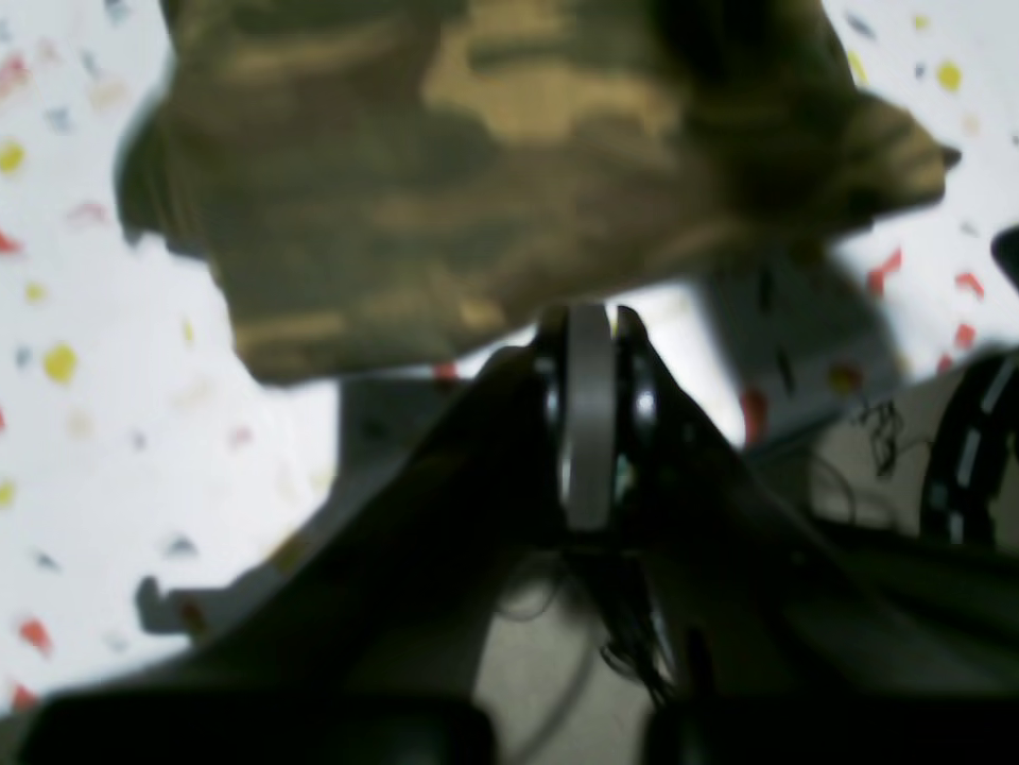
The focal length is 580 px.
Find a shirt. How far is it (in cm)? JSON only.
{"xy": [491, 160], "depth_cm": 19.6}
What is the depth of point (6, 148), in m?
0.177
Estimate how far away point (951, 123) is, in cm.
20.8
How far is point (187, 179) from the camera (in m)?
0.181
